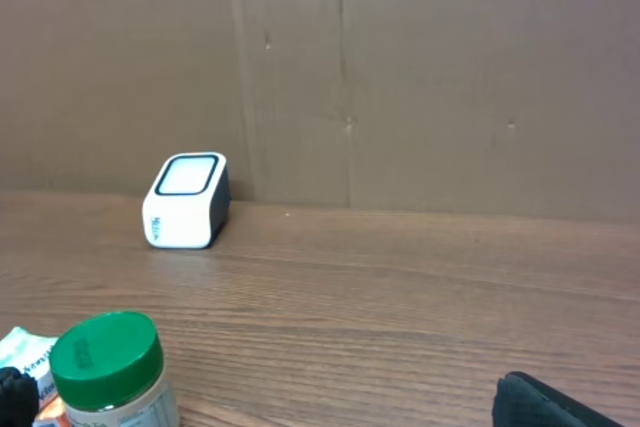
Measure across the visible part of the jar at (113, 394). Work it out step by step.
Real size ≈ 5.9 cm
Opposite edges: (66, 410), (166, 377)
Apparent size = √((166 − 66)² + (410 − 377)²) = 105 px
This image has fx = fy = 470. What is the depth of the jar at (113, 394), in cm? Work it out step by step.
Distance = focal length × real size ÷ apparent size = 470 × 5.9 ÷ 105 = 26.4 cm
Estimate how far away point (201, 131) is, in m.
0.698
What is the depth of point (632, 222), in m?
0.524
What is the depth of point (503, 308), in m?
0.411
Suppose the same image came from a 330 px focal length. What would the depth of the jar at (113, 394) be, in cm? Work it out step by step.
Distance = focal length × real size ÷ apparent size = 330 × 5.9 ÷ 105 = 18.5 cm
